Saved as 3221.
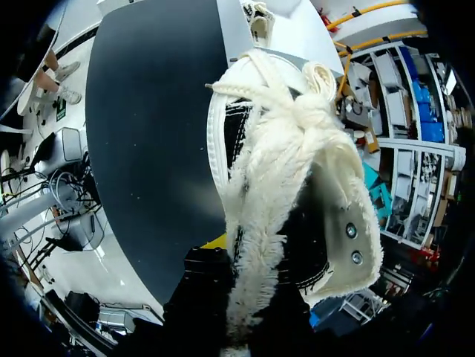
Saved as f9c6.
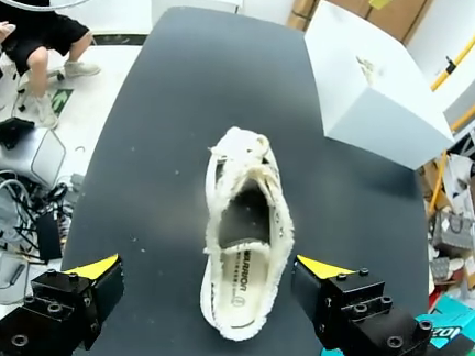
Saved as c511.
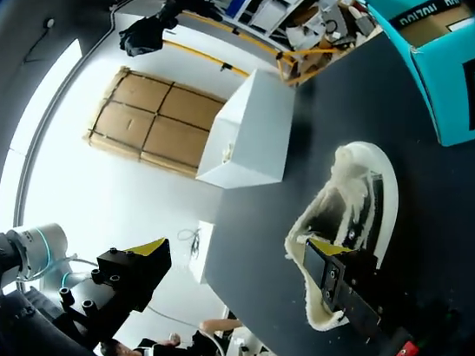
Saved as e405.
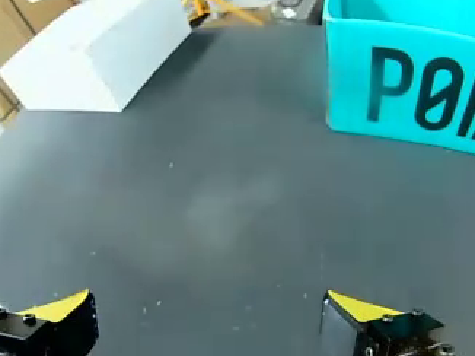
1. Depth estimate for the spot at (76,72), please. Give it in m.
0.457
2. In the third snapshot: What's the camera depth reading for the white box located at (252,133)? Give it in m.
0.414
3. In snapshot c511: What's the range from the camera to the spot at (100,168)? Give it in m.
1.269
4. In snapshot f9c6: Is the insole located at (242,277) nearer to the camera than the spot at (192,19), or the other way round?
insole located at (242,277)
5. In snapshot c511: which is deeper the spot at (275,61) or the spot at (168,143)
spot at (275,61)
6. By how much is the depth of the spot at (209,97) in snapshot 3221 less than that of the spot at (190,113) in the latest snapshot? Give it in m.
0.138
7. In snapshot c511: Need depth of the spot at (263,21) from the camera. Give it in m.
1.495
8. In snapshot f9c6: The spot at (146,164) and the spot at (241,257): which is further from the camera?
spot at (146,164)
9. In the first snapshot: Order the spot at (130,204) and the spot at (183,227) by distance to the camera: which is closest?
spot at (130,204)
